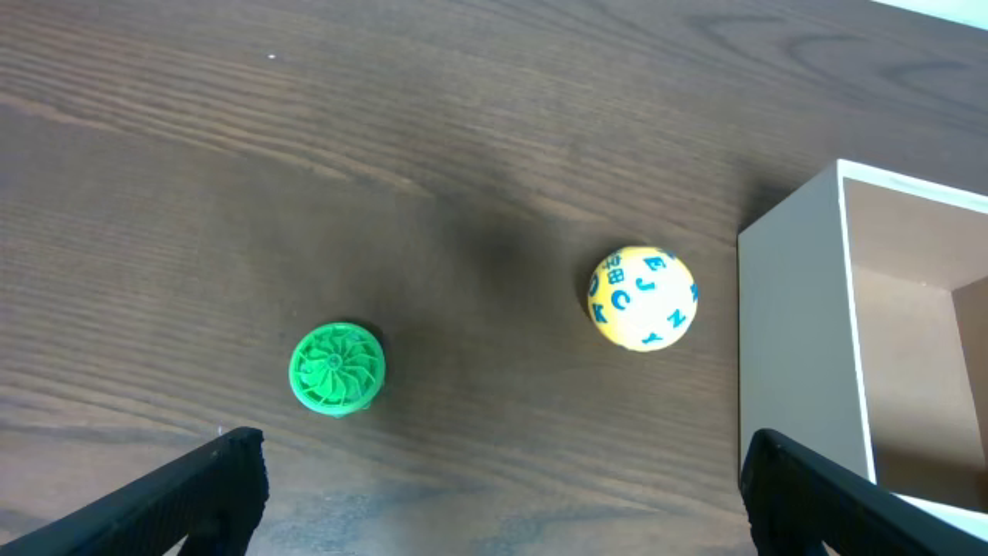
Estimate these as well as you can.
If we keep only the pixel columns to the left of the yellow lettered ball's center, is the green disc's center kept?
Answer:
Yes.
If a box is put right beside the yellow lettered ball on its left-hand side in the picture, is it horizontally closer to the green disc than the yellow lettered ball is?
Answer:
Yes.
